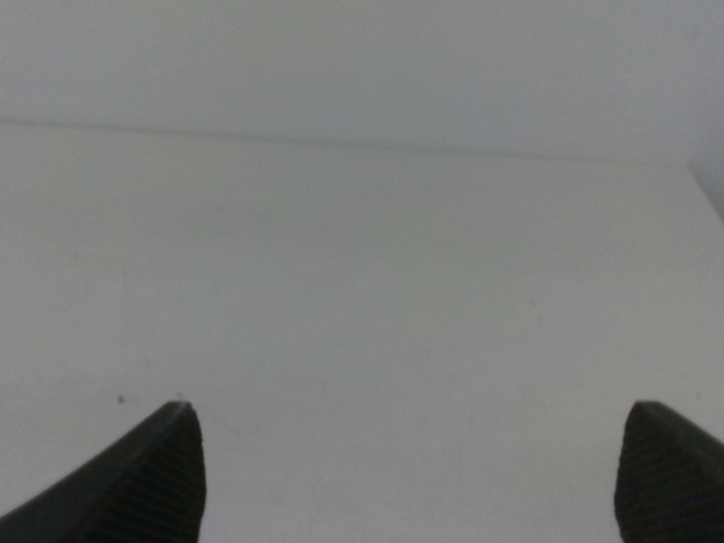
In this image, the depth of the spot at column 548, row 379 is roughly 36.8 centimetres.
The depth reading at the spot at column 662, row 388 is 36.5 centimetres.
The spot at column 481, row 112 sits 60.2 centimetres from the camera.
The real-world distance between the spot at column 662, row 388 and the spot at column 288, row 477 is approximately 20.4 centimetres.
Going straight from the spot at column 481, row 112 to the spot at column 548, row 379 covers 30.7 centimetres.
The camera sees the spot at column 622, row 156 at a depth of 61.1 centimetres.
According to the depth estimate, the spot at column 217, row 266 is 45.5 centimetres from the camera.
